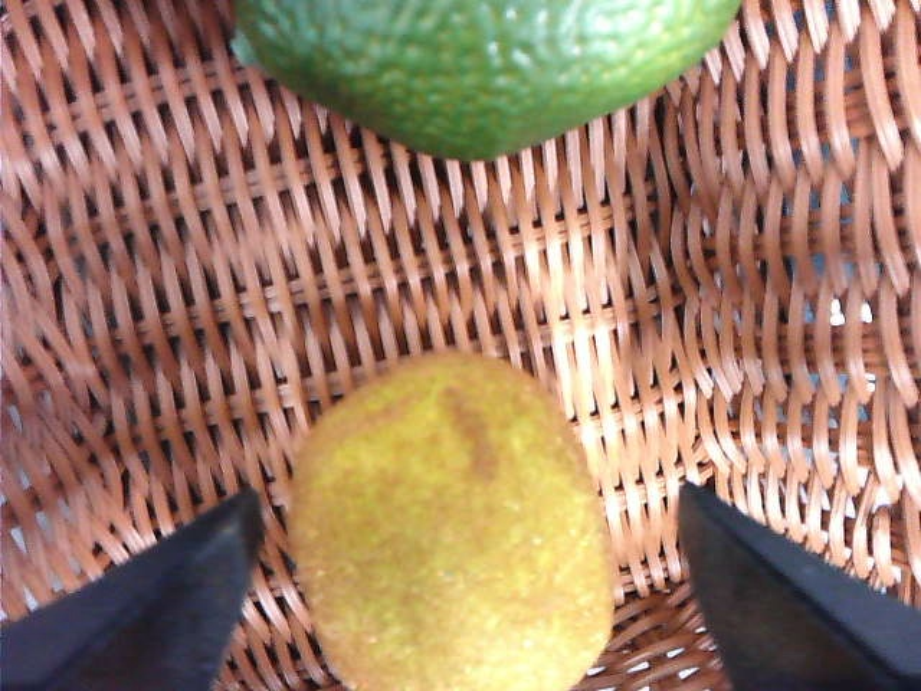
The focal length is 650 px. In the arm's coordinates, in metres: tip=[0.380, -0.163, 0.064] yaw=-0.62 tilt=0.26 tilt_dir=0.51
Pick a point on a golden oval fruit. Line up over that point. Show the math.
Golden oval fruit: at (449, 529)
Spot straight below the gripper: (476, 503)
Gap right in the image ≈ -0.006 m
Gap up in the image ≈ 0.003 m
Image right, in the arm's axes = (cos(yaw), sin(yaw)) = (cos(-0.62), sin(-0.62)) = (0.814, -0.581)
Image up, in the arm's axes = (-sin(yaw), cos(yaw)) = (0.581, 0.814)
Move = gap right × image right + gap up × image up = -0.006 × (0.814, -0.581) + 0.003 × (0.581, 0.814) = (-0.003, 0.006) m
New position = tip + move = (0.380, -0.163) + (-0.003, 0.006) = (0.377, -0.157) m
Length of the move = √((-0.003)² + 0.006²) = 0.007 m
Lined up to begin with (within 0.02 m)? 0.007 < 0.02, so yes
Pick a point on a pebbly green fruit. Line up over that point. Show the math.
Pebbly green fruit: at (482, 65)
Spot straight below the gripper: (476, 503)
Gap right in the image ≈ -0.001 m
Gap up in the image ≈ 0.072 m
Image right, in the arm's axes = (cos(yaw), sin(yaw)) = (cos(-0.62), sin(-0.62)) = (0.814, -0.581)
Image up, in the arm's axes = (-sin(yaw), cos(yaw)) = (0.581, 0.814)
Move = gap right × image right + gap up × image up = -0.001 × (0.814, -0.581) + 0.072 × (0.581, 0.814) = (0.041, 0.059) m
New position = tip + move = (0.380, -0.163) + (0.041, 0.059) = (0.421, -0.104) m
Length of the move = √(0.041² + 0.059²) = 0.072 m
Lined up to begin with (within 0.02 m)? 0.072 ≥ 0.02, so no
